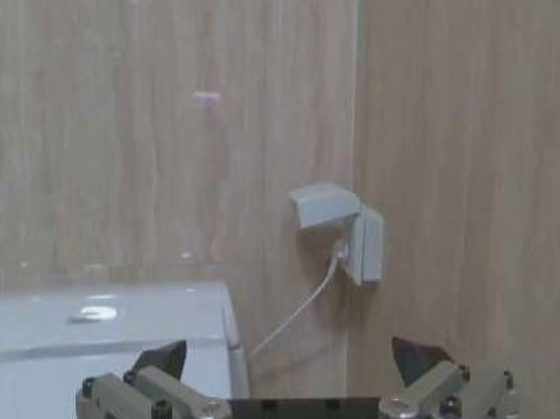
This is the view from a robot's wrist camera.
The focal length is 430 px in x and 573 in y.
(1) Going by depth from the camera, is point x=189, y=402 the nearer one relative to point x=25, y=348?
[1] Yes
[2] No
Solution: 1
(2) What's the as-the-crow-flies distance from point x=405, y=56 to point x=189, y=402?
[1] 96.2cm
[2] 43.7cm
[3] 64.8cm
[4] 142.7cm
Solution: 3
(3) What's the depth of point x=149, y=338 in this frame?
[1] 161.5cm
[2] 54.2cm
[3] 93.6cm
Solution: 2
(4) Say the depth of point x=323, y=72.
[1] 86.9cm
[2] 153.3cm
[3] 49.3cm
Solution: 1
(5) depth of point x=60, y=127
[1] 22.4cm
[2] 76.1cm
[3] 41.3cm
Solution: 2
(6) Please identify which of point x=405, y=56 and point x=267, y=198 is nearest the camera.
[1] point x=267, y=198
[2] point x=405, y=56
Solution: 2
